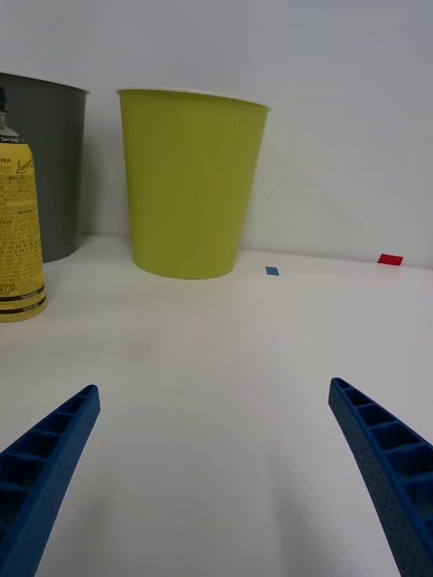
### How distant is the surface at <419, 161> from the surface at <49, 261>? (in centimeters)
Roughly 61.2 centimeters.

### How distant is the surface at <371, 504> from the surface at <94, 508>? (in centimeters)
Roughly 15.6 centimeters.

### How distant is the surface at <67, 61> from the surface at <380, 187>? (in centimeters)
Roughly 54.5 centimeters.

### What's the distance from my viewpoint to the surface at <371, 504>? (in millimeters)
Depth: 204 millimeters.

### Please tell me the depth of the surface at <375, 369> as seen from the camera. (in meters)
The camera is 0.334 meters from the surface at <375, 369>.

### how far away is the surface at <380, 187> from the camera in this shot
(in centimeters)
Looks like 60.8 centimeters.

